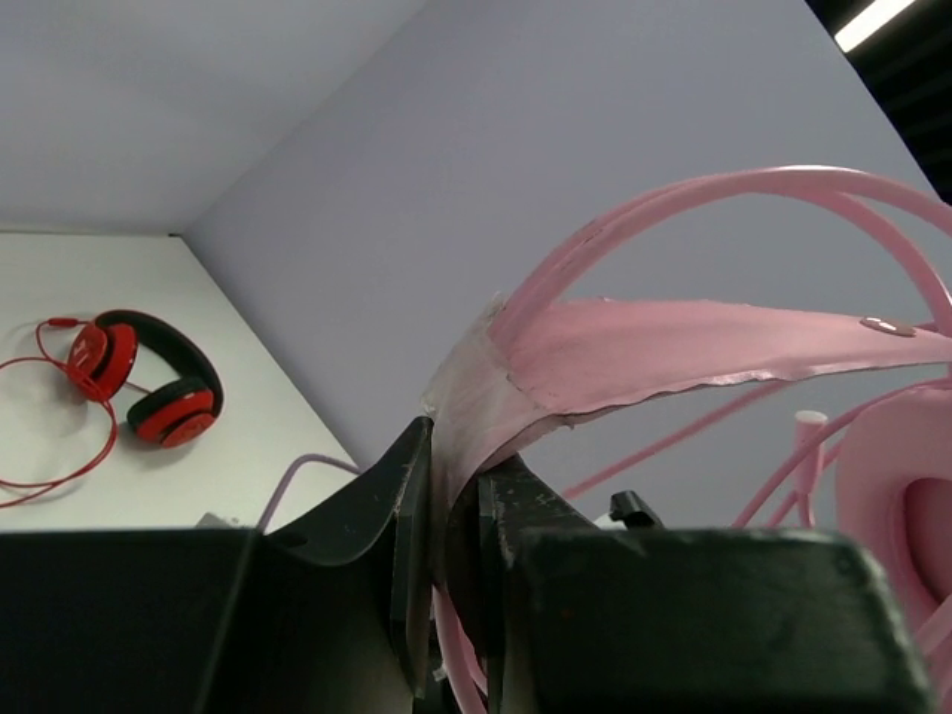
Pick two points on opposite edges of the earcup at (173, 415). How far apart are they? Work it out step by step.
Actual size ~ 6.5 cm
Opposite edges: (160, 389), (186, 441)
Size in the image = sqrt((186 - 160)**2 + (441 - 389)**2) = 58 px
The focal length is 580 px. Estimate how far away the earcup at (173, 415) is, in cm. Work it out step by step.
Distance = focal length * actual size / size in the image = 580 * 6.5 / 58 = 65.0 cm
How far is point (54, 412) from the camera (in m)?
0.572
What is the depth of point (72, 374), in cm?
57.5
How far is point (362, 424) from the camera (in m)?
0.991
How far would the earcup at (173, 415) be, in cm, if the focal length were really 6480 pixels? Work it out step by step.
Distance = focal length * actual size / size in the image = 6480 * 6.5 / 58 = 726.2 cm
